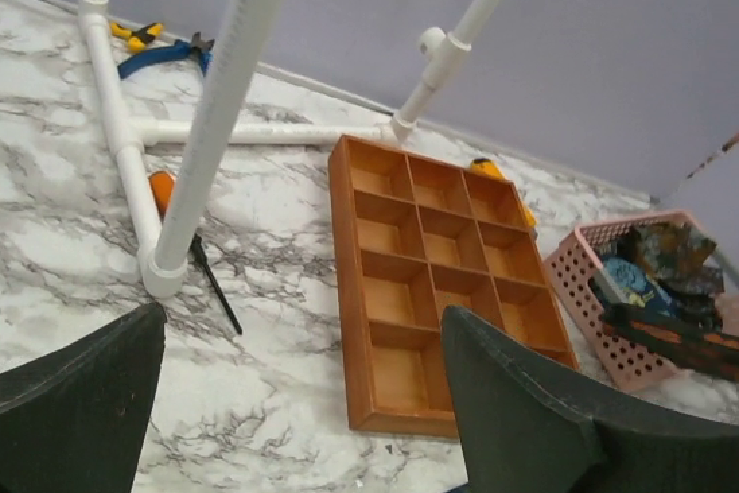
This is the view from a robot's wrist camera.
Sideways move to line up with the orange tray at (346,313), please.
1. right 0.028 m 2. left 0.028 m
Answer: 1
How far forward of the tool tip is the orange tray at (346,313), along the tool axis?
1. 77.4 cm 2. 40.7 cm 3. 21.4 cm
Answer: 3
